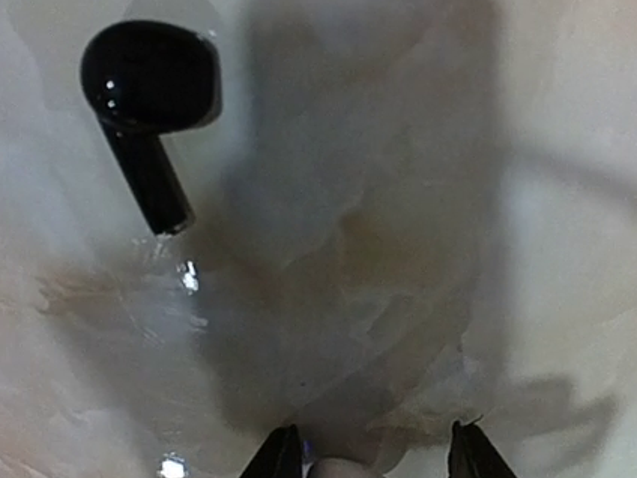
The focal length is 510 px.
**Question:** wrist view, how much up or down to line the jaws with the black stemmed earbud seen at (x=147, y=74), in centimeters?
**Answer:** 7.5 up

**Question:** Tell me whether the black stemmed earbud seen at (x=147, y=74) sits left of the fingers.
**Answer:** yes

